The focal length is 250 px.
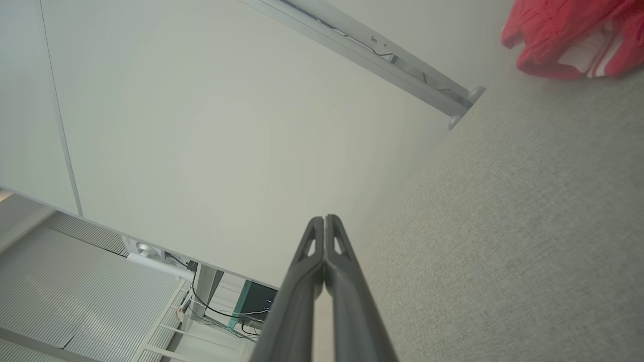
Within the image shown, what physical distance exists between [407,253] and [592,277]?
18.5 centimetres

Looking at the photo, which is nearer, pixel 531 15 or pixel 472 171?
pixel 531 15

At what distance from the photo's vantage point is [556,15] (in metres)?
0.147

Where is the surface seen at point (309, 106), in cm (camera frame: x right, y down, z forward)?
(-3.1, -24.6, 63.5)

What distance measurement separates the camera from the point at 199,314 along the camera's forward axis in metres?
1.503

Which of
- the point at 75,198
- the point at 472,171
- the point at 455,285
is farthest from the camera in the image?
the point at 75,198

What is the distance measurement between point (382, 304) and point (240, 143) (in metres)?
0.603

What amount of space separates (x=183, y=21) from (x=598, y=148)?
29.30 inches

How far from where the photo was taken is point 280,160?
0.743m

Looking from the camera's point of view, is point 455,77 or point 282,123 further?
point 282,123

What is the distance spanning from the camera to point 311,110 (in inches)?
25.19

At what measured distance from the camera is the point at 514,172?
20.9cm

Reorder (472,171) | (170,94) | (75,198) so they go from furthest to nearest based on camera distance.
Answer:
1. (75,198)
2. (170,94)
3. (472,171)

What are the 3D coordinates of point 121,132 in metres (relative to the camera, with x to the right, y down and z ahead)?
(-0.632, -0.218, 0.761)

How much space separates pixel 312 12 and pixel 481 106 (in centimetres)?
41.3

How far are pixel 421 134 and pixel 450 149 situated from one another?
0.335 metres

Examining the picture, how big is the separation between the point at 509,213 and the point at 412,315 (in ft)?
0.445

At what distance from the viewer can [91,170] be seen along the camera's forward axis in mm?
875

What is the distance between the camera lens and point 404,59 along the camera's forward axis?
1.792 ft

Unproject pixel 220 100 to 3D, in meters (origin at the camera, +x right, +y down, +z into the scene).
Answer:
(-0.270, -0.271, 0.655)

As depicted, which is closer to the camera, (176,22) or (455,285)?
(455,285)

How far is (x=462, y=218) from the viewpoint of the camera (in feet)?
0.797

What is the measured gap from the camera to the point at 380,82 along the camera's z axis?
578 mm
